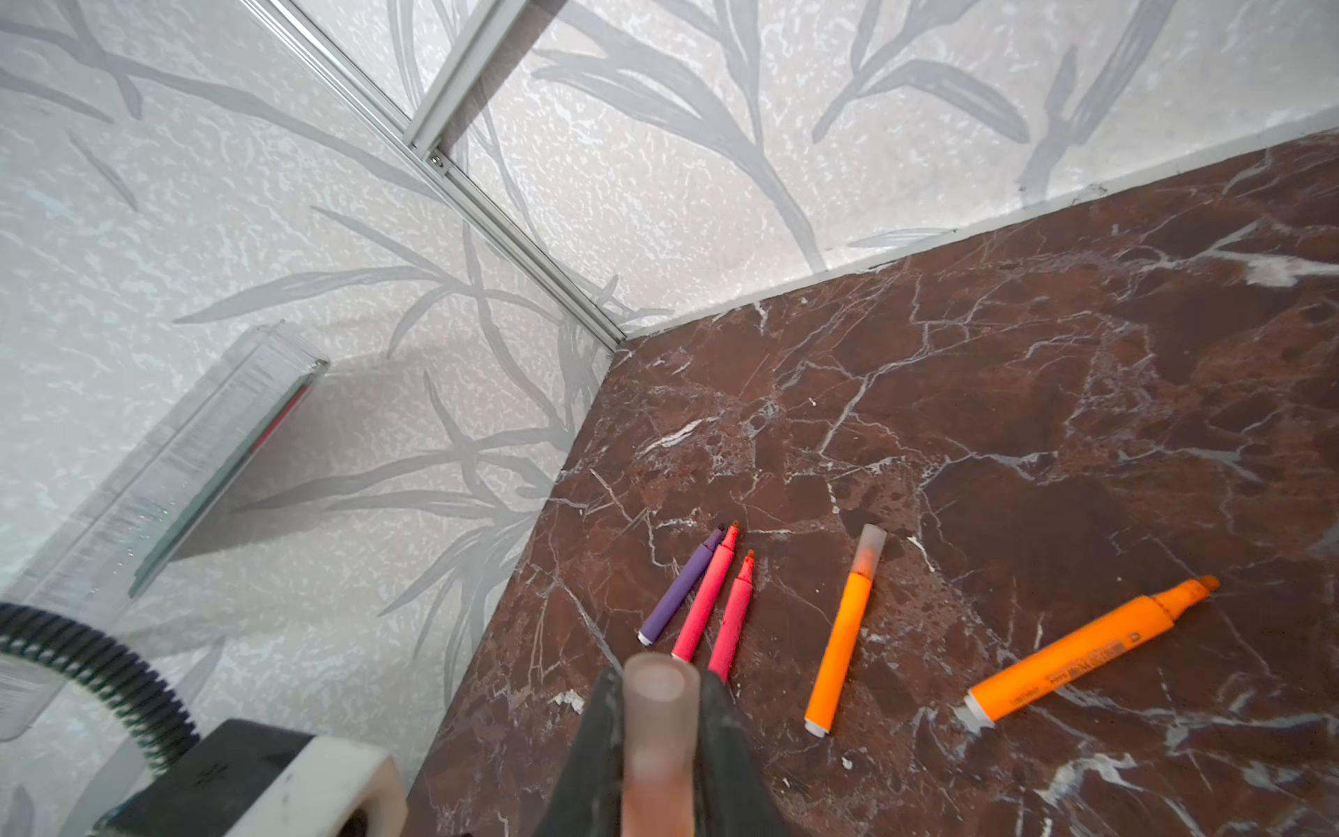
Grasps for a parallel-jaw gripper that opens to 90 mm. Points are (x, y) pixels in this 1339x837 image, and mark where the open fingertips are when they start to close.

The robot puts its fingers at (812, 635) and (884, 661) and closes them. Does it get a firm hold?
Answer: Yes

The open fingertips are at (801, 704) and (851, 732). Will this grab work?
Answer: No

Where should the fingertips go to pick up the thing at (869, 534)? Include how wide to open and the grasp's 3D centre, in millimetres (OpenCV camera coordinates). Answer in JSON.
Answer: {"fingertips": [[828, 619], [877, 638]], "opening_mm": 35, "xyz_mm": [135, 131, 319]}

